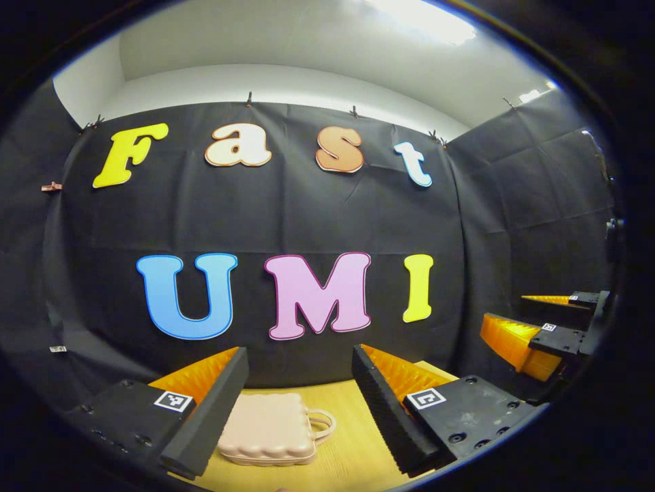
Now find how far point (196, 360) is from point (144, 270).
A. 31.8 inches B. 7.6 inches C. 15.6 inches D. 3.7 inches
C
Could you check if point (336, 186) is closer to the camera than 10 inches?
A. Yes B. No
B
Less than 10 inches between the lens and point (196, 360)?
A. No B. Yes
A
